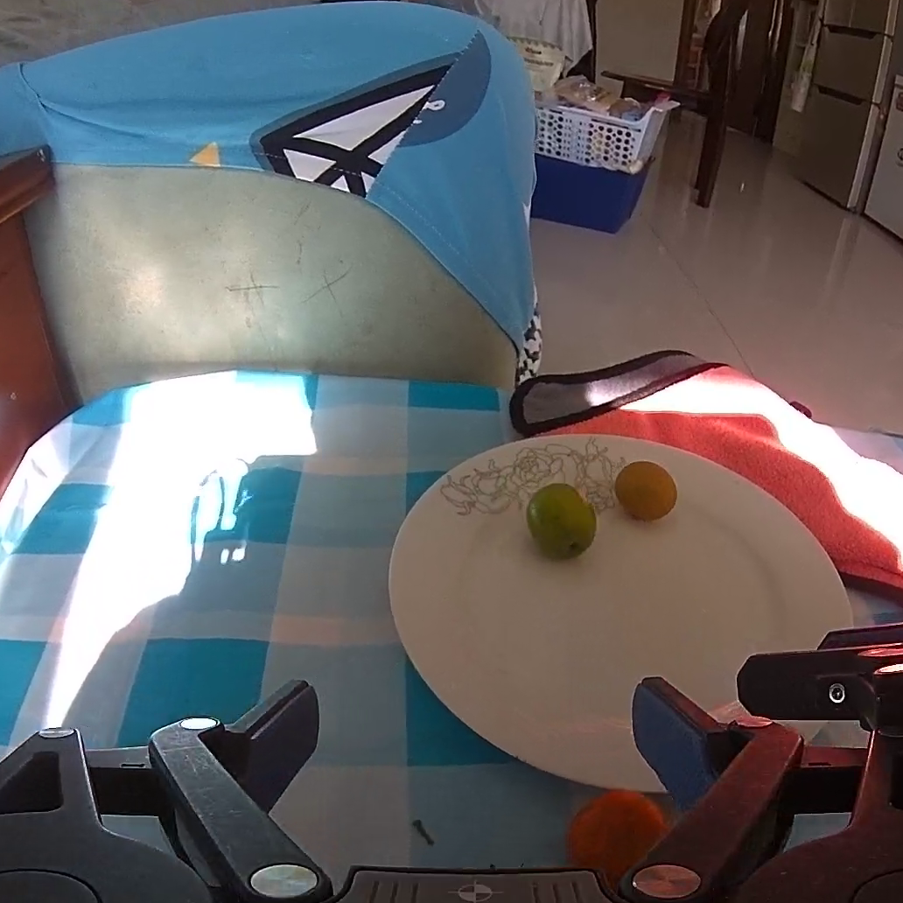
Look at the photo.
From this photo, how wide is the green fruit? Answer in cm. Return JSON.
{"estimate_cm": 2.9}
Depth of the green fruit from the viewer? Answer in cm. Return JSON.
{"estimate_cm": 28.6}
Give me the range from the camera to the white plate. Answer in cm. Return JSON.
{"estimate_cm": 25.3}
What is the true 3D distance from the green fruit located at column 561, row 523 to the blue-and-white checked cloth located at column 186, row 550? Answer in cm. Return JSON.
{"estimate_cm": 17.7}
